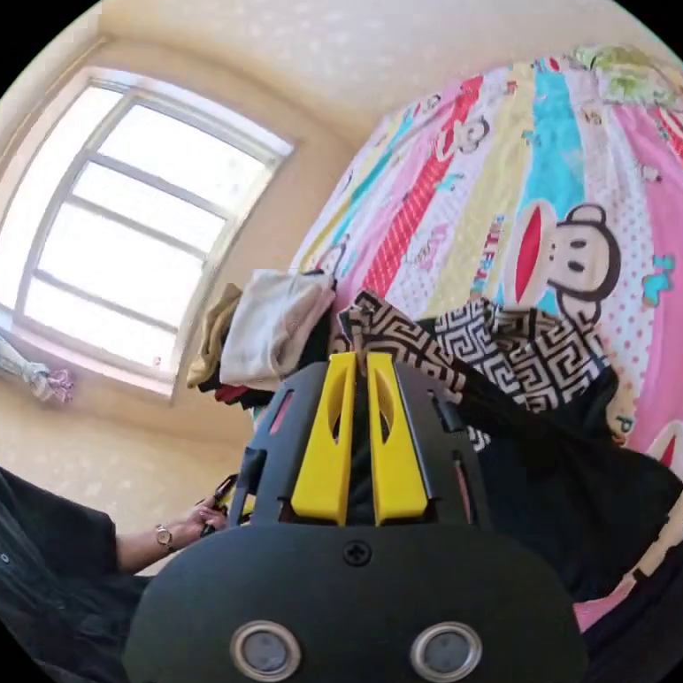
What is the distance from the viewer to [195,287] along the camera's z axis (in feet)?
4.12

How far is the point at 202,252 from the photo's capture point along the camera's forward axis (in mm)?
1268

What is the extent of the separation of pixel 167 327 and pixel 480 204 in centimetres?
156.0

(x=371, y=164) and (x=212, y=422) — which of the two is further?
(x=212, y=422)

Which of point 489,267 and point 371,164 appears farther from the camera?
point 371,164

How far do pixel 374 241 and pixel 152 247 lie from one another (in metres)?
1.34

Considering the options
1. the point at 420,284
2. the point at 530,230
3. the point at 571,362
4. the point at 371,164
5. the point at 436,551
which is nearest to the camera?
the point at 436,551

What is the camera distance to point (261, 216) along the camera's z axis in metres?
1.17

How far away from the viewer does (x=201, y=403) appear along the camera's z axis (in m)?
1.31

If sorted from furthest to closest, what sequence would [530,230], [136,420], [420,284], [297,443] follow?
[136,420]
[420,284]
[530,230]
[297,443]

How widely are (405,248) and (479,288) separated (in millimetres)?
201

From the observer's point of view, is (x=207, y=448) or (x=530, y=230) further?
(x=207, y=448)

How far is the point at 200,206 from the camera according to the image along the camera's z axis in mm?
1201

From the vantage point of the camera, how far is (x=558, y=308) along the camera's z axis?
0.705 feet

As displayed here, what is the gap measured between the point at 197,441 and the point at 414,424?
1.68 m

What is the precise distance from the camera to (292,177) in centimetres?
117.8

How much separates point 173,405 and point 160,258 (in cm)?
85.0

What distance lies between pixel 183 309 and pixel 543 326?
1.59 m

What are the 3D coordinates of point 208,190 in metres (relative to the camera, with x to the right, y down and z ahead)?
(-0.793, -0.901, 1.211)

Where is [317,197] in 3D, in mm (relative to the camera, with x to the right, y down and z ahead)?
(-142, -800, 1258)

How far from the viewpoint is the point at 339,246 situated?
0.70 meters

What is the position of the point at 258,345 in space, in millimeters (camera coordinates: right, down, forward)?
(-163, 6, 474)

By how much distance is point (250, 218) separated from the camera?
1.15m
